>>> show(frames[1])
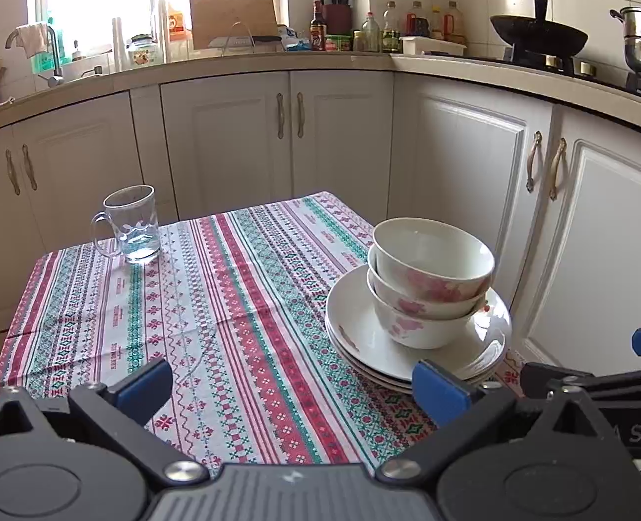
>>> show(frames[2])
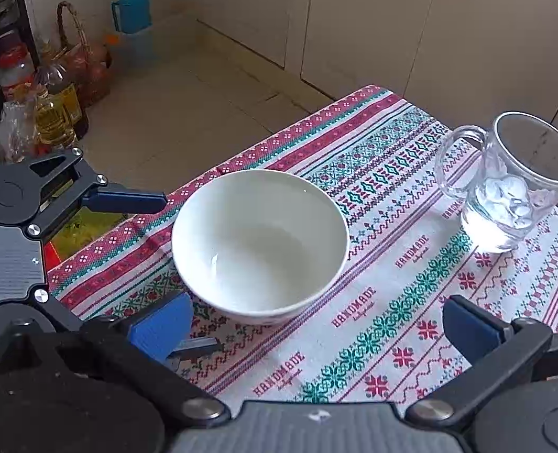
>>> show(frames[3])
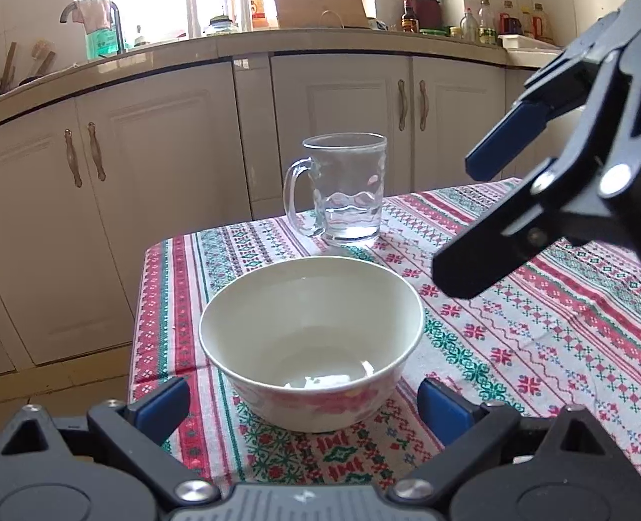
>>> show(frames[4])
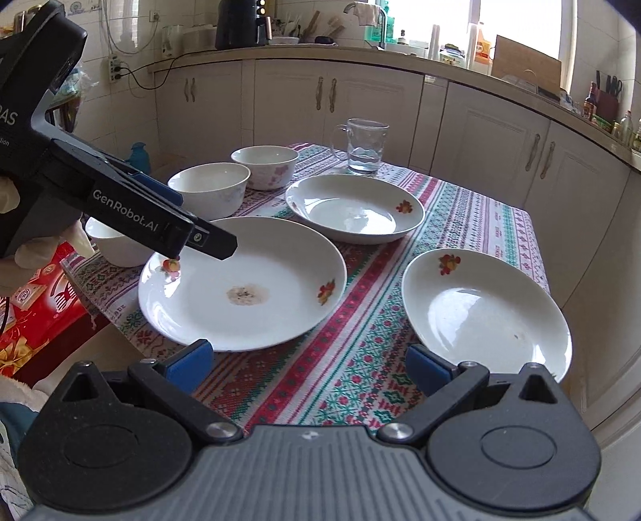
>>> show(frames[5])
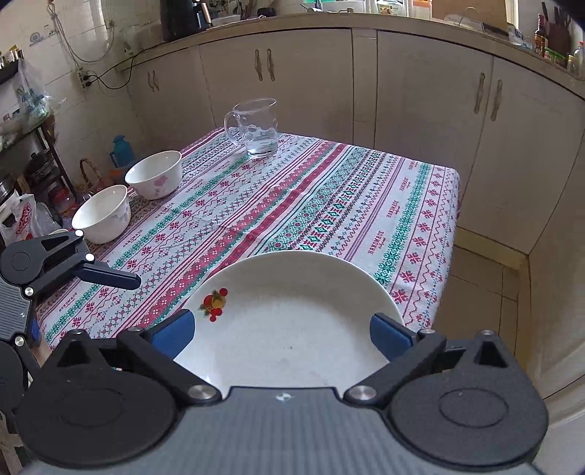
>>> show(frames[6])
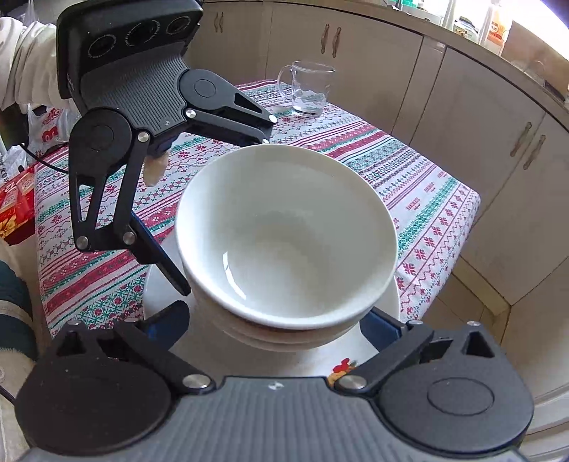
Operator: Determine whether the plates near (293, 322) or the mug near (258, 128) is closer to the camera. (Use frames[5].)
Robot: The plates
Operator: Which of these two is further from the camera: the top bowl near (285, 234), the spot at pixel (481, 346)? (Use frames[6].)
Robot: The top bowl near (285, 234)
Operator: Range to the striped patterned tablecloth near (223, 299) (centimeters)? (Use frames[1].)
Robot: Roughly 43.2cm
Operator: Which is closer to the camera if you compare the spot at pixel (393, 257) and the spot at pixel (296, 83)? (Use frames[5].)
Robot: The spot at pixel (393, 257)
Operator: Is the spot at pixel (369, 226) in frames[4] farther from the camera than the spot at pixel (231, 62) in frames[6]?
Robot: Nope
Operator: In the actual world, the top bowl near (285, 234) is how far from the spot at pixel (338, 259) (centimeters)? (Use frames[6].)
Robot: Roughly 3.4cm
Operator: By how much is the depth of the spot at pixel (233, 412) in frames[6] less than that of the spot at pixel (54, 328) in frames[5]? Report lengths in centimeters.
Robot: 21.7cm
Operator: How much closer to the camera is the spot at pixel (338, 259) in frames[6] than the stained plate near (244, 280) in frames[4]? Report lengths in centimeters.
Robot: 14.2cm
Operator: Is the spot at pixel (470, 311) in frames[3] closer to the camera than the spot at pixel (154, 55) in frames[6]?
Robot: Nope
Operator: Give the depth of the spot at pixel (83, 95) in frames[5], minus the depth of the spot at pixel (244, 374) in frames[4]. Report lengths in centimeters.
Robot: 98.6cm
